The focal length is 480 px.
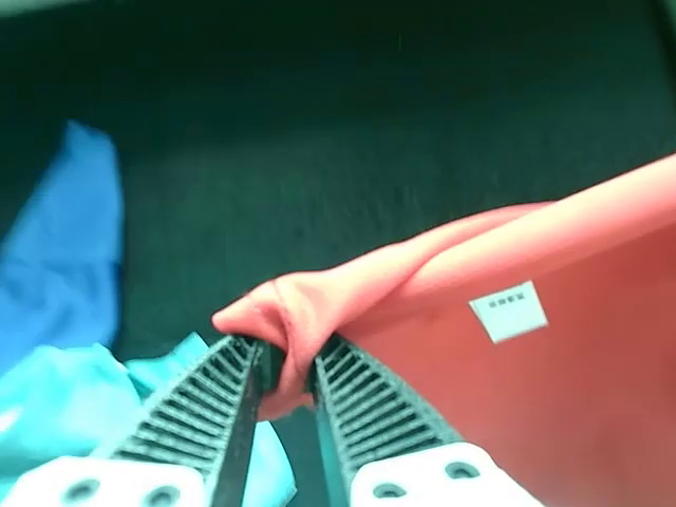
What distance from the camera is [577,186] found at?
0.330 metres

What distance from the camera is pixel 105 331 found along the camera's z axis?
1.052ft

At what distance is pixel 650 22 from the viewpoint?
1.232ft

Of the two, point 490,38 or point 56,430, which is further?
point 490,38

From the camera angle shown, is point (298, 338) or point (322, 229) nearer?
point (298, 338)

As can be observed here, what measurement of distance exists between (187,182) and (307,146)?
3.75 inches

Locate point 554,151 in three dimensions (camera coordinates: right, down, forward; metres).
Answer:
(0.161, -0.067, 0.342)

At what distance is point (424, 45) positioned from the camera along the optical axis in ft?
1.278

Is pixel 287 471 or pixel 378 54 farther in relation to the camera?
pixel 378 54

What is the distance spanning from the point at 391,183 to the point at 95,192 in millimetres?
221

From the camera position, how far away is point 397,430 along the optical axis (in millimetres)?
86

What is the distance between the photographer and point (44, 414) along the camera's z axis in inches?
10.90

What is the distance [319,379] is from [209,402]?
26 millimetres

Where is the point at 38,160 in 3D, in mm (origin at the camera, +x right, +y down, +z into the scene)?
(-231, -69, 387)

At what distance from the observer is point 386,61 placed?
1.273 ft

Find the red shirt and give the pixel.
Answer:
(507,360)

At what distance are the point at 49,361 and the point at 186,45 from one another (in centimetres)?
27.7

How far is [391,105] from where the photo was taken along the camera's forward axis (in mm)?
371
